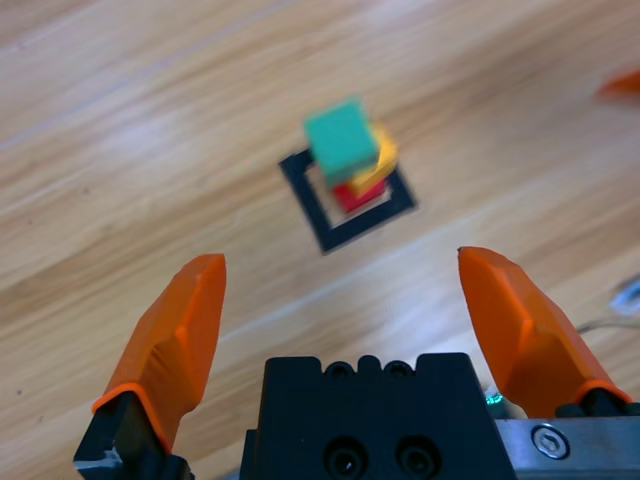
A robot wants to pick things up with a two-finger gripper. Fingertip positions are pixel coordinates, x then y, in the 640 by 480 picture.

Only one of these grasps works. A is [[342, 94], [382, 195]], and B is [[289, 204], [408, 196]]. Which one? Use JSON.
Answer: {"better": "A", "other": "slips"}

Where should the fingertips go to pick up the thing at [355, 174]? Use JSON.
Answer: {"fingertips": [[284, 156], [400, 140]]}

